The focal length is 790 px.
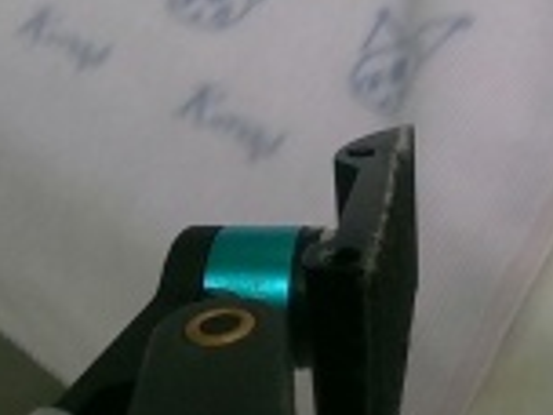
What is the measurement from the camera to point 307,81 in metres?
0.174

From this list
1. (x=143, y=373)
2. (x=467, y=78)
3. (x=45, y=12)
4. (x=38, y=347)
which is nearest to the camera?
(x=143, y=373)

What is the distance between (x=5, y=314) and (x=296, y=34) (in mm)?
88

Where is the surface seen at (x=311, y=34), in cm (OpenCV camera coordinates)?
(0.8, -3.9, 18.1)

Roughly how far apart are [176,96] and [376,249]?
11.2 centimetres

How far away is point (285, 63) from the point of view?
17.8 cm

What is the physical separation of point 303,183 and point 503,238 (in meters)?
0.042

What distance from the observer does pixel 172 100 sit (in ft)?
0.594

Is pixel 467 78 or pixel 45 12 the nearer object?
pixel 467 78

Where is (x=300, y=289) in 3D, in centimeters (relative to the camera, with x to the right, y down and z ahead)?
(0.3, 0.8, 8.0)

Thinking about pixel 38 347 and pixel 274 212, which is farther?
pixel 38 347

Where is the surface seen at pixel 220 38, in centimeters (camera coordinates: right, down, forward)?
(-1.2, -3.9, 18.7)

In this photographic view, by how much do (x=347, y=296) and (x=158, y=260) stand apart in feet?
0.303

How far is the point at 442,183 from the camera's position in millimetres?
153

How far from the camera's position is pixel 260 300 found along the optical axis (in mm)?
81

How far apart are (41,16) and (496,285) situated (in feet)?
0.428

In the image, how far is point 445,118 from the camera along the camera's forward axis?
16.0cm

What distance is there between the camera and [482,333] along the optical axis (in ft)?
0.445

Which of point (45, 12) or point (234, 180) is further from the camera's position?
point (45, 12)

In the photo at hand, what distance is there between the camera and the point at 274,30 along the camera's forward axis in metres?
0.184

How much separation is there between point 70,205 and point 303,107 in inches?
2.00

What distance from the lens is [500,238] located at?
0.143m

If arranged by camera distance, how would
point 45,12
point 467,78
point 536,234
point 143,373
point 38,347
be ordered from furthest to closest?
point 45,12, point 38,347, point 467,78, point 536,234, point 143,373
